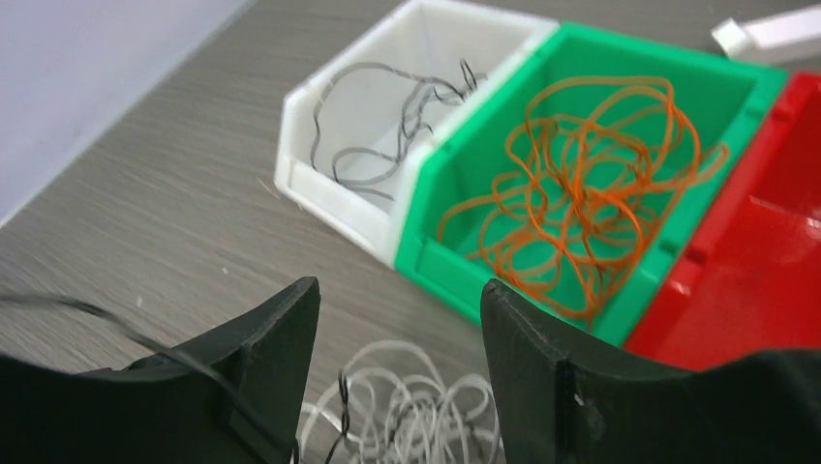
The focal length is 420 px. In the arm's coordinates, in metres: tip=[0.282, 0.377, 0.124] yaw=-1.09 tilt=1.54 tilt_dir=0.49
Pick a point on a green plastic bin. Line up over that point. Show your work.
Green plastic bin: at (728, 91)
Going straight down, the gripper lands at: (443, 384)
Error right in the picture: about 0.167 m
Error up in the picture: about 0.112 m
Picture right, in the arm's axes = (cos(yaw), sin(yaw)) = (cos(-1.09), sin(-1.09)) = (0.462, -0.887)
Picture up, in the arm's axes = (-sin(yaw), cos(yaw)) = (0.887, 0.462)
Move = error right * picture right + error up * picture up = 0.167 * (0.462, -0.887) + 0.112 * (0.887, 0.462) = (0.176, -0.096) m
Target = tip + move = (0.282, 0.377) + (0.176, -0.096) = (0.458, 0.281) m
Distance to move = sqrt(0.176^2 + (-0.096)^2) = 0.200 m
Lined up to begin with (within 0.02 m)? 0.200 >= 0.02, so no
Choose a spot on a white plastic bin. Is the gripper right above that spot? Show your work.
White plastic bin: at (437, 33)
Going straight down, the gripper lands at: (443, 384)
Error right in the picture: about 0.021 m
Error up in the picture: about 0.242 m
Picture right, in the arm's axes = (cos(yaw), sin(yaw)) = (cos(-1.09), sin(-1.09)) = (0.462, -0.887)
Picture up, in the arm's axes = (-sin(yaw), cos(yaw)) = (0.887, 0.462)
Move = error right * picture right + error up * picture up = 0.021 * (0.462, -0.887) + 0.242 * (0.887, 0.462) = (0.224, 0.093) m
Target = tip + move = (0.282, 0.377) + (0.224, 0.093) = (0.506, 0.470) m
Distance to move = sqrt(0.224^2 + 0.093^2) = 0.243 m
Lined up (within 0.02 m)? 0.243 >= 0.02, so no
